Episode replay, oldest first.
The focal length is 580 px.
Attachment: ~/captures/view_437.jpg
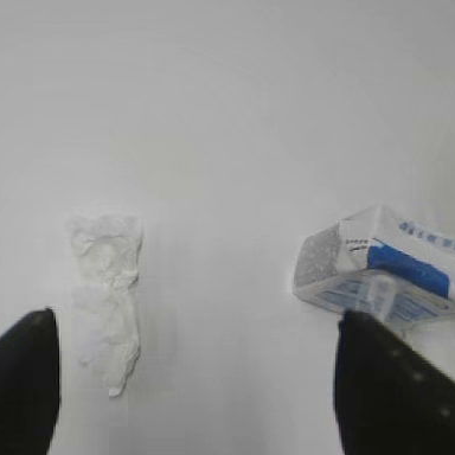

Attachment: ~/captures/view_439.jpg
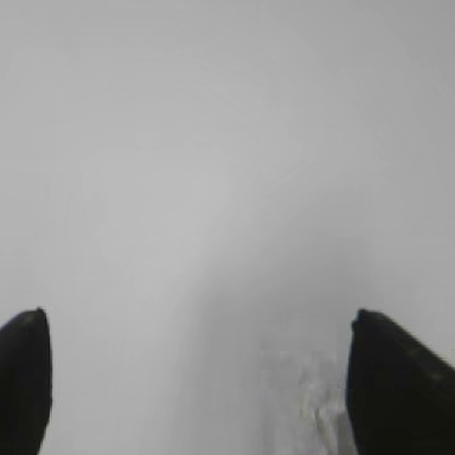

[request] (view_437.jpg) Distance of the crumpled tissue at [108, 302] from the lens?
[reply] About 34.0cm
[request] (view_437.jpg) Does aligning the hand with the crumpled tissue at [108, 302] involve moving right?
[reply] Nope
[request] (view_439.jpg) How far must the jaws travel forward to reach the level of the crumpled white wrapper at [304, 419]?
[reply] About 19.2cm
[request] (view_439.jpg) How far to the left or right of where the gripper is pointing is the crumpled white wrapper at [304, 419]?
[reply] Right 6.8cm
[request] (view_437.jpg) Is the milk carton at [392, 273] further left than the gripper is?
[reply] Nope
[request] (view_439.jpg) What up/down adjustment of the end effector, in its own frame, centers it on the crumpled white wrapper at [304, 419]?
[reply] Down 18.2cm
